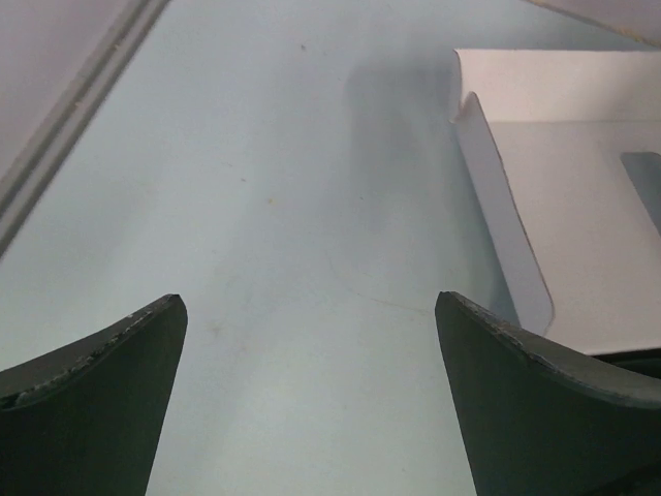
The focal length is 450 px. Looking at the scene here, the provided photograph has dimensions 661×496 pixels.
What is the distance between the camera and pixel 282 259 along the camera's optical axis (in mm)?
355

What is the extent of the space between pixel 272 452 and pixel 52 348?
0.562 ft

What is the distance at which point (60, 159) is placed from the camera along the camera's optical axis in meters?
0.359

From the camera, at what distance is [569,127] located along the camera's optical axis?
15.83 inches

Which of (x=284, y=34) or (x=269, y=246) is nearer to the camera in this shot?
(x=269, y=246)

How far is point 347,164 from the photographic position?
397 millimetres

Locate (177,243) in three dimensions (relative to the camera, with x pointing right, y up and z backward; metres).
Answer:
(-0.122, 0.004, -0.347)

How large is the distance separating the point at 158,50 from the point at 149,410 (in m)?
0.392

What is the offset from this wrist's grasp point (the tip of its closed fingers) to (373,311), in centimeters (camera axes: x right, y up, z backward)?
(4.1, -3.1, -20.3)

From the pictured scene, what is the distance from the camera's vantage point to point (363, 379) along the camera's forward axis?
1.088ft

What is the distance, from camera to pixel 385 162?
0.404m

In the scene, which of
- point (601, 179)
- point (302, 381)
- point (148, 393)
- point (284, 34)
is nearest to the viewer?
point (148, 393)

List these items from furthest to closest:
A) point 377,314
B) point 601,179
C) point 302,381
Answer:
point 601,179 > point 377,314 > point 302,381

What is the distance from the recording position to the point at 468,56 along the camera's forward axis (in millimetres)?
358

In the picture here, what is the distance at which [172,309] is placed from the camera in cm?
13.4

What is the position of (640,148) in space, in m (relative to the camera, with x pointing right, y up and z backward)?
(0.275, 0.089, -0.402)

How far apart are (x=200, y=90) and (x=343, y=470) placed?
1.110 ft

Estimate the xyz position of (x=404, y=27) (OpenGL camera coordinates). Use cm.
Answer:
(7.7, 23.3, -47.1)

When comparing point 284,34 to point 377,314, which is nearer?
point 377,314

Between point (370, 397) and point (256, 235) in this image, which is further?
point (256, 235)

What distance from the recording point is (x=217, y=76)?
1.347ft

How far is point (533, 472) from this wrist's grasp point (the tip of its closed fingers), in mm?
82

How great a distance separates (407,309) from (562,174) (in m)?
0.173

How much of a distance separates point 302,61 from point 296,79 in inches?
0.92

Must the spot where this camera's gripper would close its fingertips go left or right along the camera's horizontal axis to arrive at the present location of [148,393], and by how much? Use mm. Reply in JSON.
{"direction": "left", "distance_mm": 41}

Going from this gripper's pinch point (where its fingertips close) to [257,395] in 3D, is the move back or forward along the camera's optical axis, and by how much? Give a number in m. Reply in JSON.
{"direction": "forward", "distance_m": 0.167}

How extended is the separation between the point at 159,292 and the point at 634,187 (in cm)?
39.6
